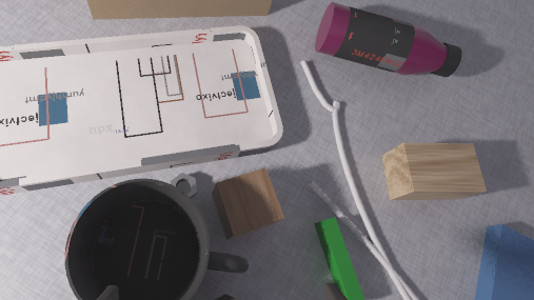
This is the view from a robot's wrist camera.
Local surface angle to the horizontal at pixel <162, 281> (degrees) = 0
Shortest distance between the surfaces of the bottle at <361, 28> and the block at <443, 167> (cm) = 7
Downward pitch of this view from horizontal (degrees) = 67
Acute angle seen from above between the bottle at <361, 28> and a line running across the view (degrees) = 10
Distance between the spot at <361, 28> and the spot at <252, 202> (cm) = 18
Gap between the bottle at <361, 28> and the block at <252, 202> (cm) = 13
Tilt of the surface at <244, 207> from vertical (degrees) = 90
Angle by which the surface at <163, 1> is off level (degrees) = 90
